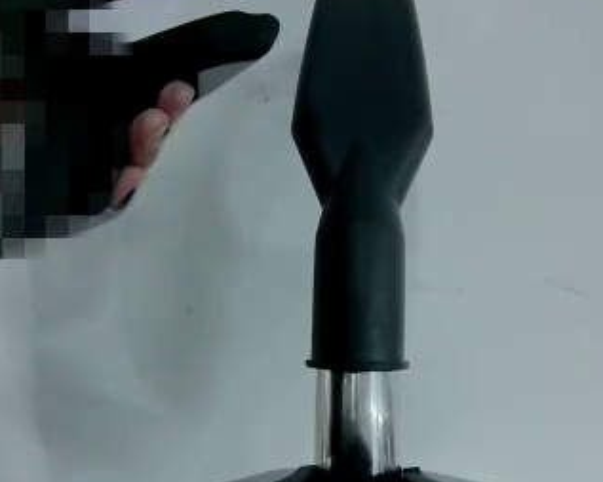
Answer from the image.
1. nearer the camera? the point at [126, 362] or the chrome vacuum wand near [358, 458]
chrome vacuum wand near [358, 458]
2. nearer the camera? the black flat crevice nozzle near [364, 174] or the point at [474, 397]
black flat crevice nozzle near [364, 174]
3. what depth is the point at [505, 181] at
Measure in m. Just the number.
0.202
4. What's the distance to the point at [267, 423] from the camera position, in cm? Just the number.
24.7
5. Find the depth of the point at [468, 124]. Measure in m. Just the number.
0.210
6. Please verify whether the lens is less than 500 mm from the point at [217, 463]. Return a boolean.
True
